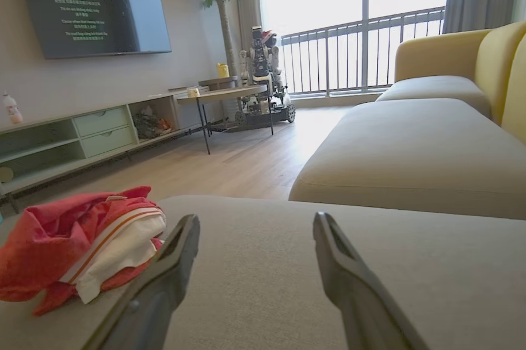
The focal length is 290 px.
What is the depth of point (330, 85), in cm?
339.8
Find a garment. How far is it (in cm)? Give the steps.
Location: (72, 243)
Opposite edges: (59, 201), (85, 304)
Span in the image = √((85 - 59)² + (304 - 201)²) = 106 px
Physical span ≈ 11.9 cm
Distance = focal length · physical span / span in the image = 290 · 11.9 / 106 = 32.6 cm
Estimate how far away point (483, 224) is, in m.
0.349
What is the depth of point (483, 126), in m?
0.798
